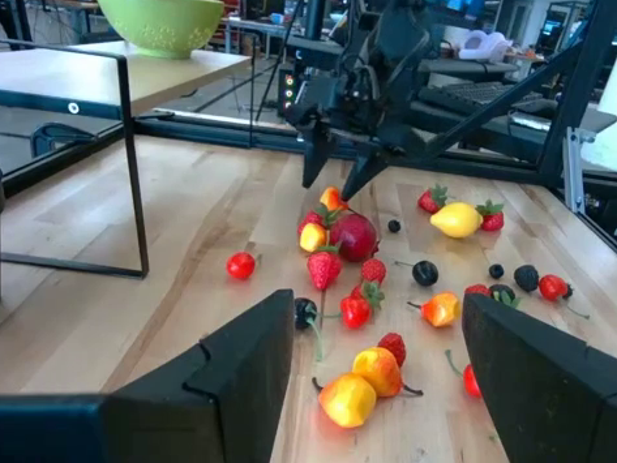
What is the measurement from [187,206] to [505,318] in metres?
0.47

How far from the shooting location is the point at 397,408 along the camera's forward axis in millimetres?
291

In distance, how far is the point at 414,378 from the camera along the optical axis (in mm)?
317

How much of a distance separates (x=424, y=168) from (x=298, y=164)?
0.735 ft

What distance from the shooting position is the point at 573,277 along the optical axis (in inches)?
18.18

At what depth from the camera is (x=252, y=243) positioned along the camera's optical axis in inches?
18.19

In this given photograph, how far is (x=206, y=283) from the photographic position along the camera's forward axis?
392mm

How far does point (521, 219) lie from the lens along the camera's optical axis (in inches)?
22.93

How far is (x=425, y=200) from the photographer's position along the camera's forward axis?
58.2 centimetres

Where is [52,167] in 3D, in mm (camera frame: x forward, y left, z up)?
(557, 321, 81)

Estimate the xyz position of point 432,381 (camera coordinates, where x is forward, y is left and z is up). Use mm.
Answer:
(315, -95, -115)

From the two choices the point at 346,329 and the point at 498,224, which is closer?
the point at 346,329

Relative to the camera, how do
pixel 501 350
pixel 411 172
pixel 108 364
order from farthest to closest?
pixel 411 172 → pixel 108 364 → pixel 501 350

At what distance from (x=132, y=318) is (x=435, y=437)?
0.24 metres

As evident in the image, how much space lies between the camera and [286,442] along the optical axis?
0.26 meters

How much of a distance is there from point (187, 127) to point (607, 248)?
26.16 inches

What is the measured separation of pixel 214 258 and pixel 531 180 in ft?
1.92

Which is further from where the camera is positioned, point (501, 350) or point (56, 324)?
point (56, 324)

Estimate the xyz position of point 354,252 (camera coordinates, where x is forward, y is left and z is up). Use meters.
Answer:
(0.435, -0.048, -0.022)

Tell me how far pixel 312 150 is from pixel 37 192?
32.6 centimetres

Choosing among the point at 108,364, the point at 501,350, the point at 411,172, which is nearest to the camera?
the point at 501,350

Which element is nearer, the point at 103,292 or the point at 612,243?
the point at 103,292

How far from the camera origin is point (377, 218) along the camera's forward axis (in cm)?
54.4
